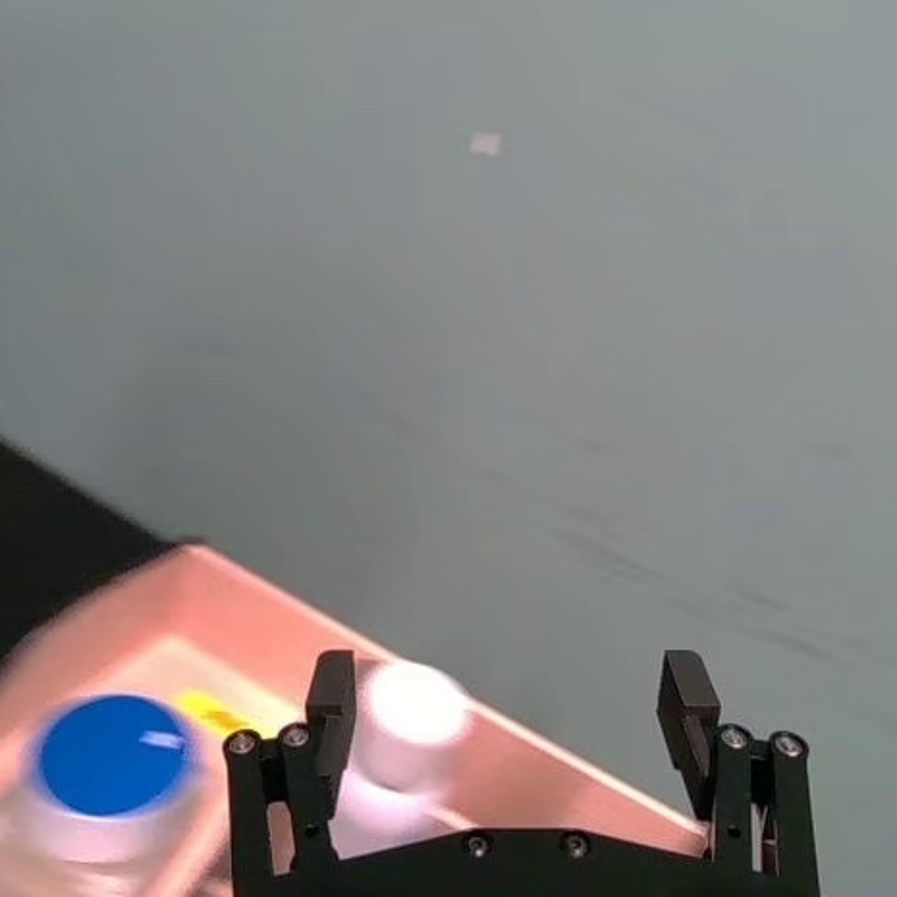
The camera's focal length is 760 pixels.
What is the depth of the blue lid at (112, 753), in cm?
26.0
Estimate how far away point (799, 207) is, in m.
0.394
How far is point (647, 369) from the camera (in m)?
0.441
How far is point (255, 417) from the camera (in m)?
0.549
